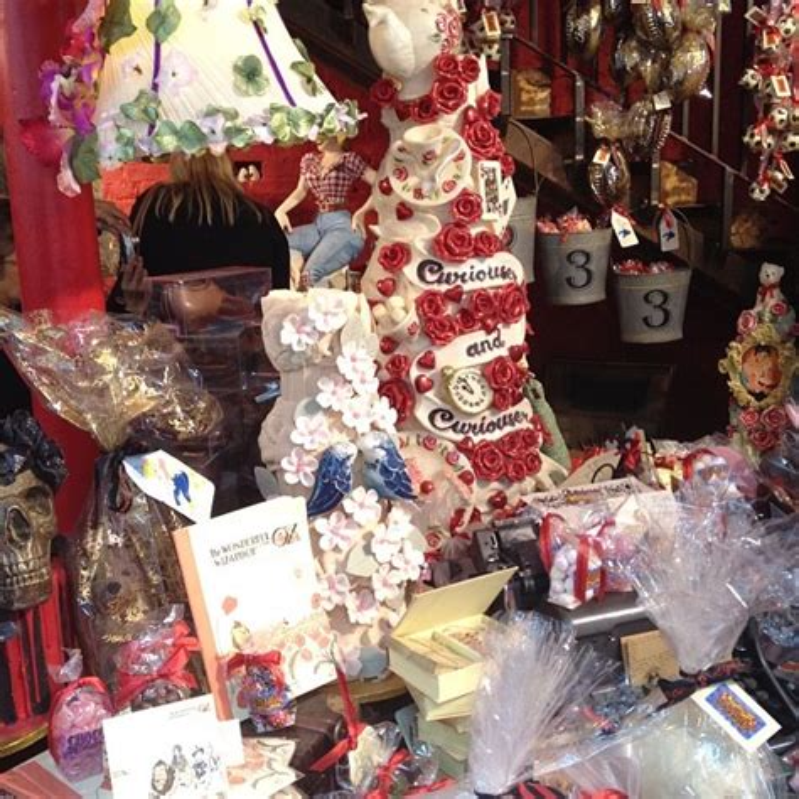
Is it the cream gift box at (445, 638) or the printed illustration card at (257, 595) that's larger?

the printed illustration card

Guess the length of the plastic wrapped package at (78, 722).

12 cm

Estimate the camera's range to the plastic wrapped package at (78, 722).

156 cm

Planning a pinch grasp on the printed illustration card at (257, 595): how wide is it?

12 cm

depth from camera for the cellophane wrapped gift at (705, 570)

175 cm

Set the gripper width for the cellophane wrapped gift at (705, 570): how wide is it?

16 cm

